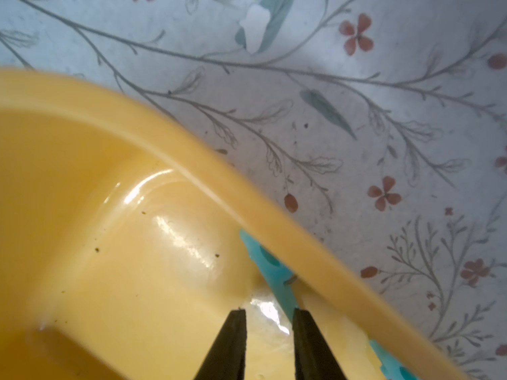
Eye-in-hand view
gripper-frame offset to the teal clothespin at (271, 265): right 0.1 cm, then up 2.2 cm, then forward 0.9 cm
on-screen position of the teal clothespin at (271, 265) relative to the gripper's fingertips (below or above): above
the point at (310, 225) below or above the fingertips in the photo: above
